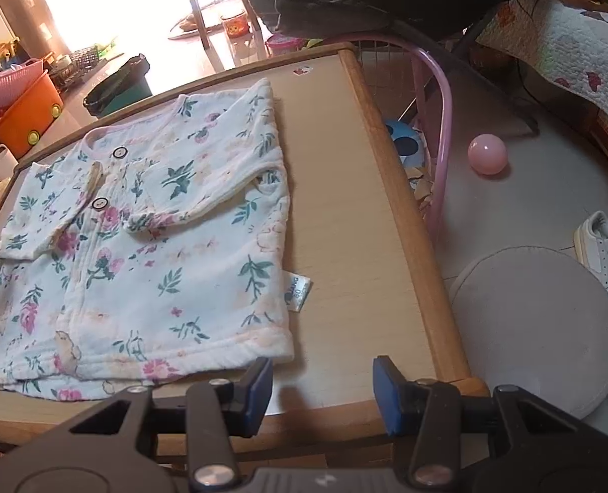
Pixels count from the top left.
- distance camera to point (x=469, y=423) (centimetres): 7.5
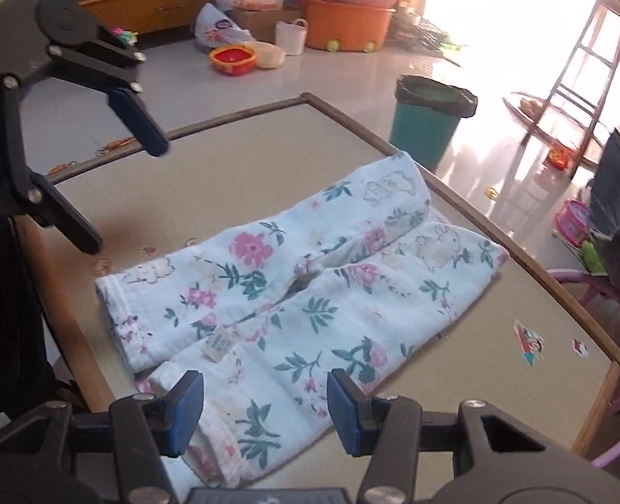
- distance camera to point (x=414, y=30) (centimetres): 229.3
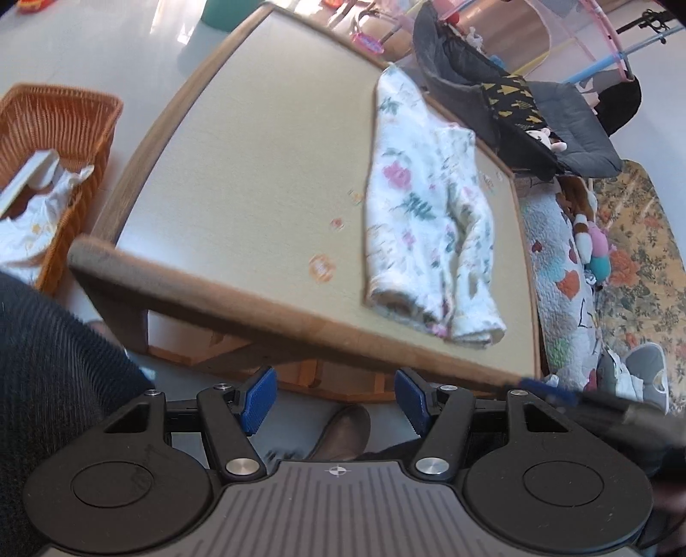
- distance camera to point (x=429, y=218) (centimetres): 27.9
